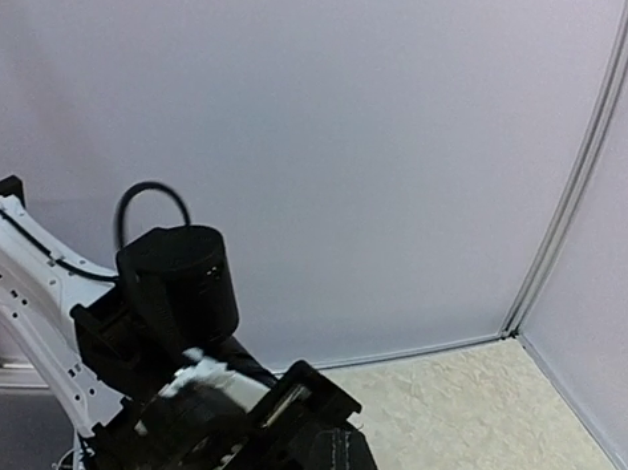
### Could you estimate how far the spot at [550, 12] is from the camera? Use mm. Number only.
549

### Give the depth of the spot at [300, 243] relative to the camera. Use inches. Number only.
25.6

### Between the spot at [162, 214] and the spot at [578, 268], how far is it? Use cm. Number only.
72.3

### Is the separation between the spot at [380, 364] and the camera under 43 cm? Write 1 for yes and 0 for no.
0

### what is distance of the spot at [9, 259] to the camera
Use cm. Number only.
33.9

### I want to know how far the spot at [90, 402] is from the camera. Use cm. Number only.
42.1

